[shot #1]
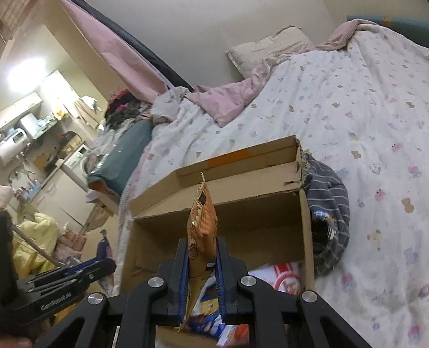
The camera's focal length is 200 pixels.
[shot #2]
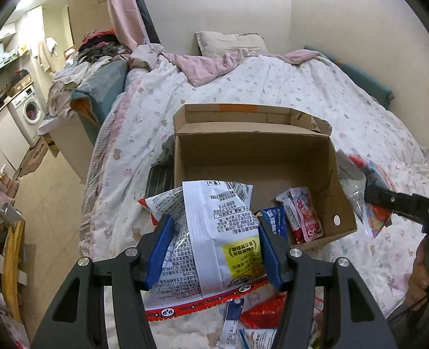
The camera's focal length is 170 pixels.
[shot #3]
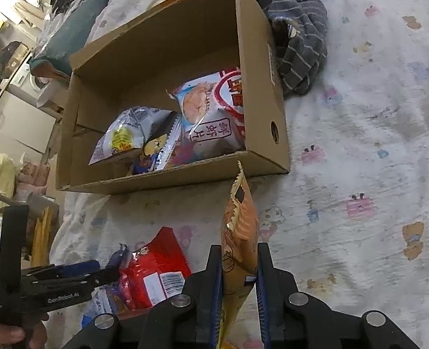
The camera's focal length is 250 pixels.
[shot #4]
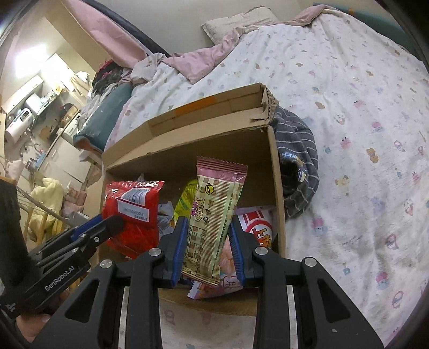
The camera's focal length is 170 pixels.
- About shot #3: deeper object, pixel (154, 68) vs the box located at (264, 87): pixel (154, 68)
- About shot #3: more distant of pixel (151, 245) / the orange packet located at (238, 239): pixel (151, 245)
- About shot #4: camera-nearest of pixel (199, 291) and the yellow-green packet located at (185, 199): pixel (199, 291)
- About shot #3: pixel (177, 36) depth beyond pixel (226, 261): 17.9 cm
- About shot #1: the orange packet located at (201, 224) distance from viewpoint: 9.8 cm
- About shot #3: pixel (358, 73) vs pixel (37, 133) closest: pixel (358, 73)
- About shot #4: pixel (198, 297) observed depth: 14.7 cm
